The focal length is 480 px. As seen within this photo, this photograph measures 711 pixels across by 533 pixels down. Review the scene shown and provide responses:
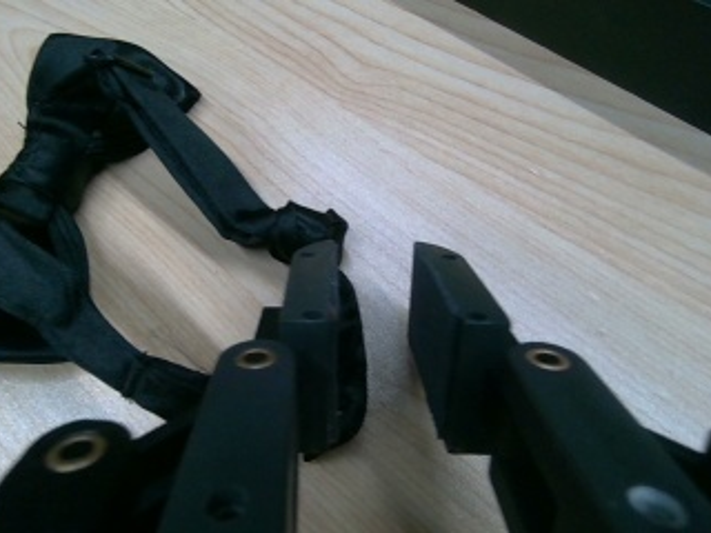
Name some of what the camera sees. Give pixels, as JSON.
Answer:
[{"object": "black bow tie", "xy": [32, 238]}]

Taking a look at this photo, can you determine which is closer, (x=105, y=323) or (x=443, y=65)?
(x=105, y=323)

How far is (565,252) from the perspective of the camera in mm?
122

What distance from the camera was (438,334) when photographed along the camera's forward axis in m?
0.080

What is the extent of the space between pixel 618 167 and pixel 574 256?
0.032 m

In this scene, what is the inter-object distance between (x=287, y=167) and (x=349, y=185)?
0.061 ft

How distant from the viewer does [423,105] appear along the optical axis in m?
0.145

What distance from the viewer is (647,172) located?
0.133m

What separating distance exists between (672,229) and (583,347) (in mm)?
42

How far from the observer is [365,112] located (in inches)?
5.68

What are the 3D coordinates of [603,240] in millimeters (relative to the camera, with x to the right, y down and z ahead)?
(62, -6, 123)

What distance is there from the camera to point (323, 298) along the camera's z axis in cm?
7.5

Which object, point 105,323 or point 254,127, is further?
point 254,127

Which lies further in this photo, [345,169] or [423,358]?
[345,169]

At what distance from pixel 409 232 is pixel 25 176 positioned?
9.8 centimetres

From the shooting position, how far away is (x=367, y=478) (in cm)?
9.8

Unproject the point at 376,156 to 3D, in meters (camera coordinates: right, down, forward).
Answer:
(0.006, -0.031, 0.136)

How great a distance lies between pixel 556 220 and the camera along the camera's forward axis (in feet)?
0.412
